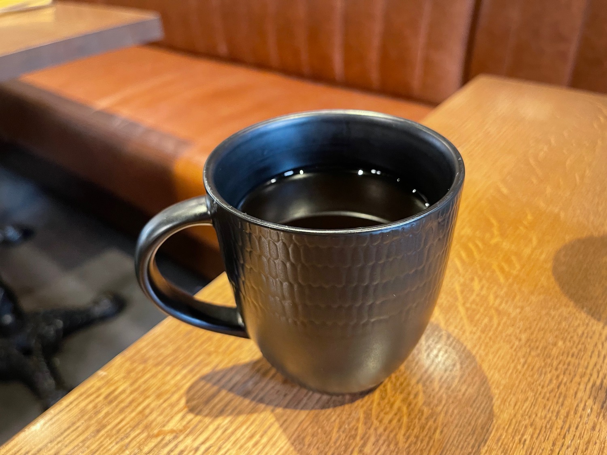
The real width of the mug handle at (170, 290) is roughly 3.5 centimetres.
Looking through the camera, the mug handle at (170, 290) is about 25.6 centimetres away.
